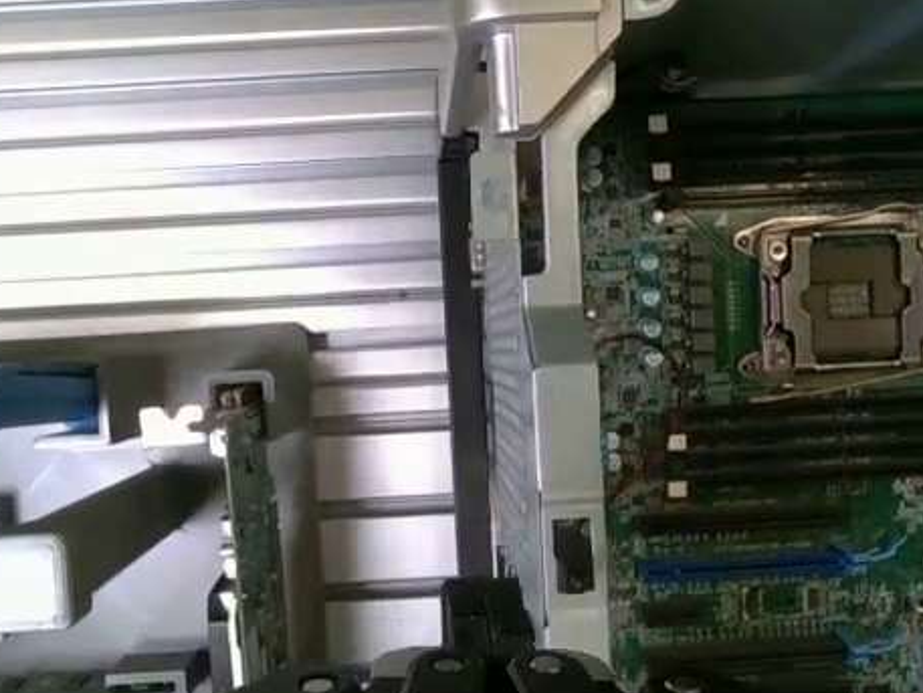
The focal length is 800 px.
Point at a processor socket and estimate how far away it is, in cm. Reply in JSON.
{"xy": [851, 285], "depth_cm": 35.3}
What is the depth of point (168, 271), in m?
0.37
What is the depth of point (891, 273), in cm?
35.2
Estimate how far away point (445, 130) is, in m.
0.31
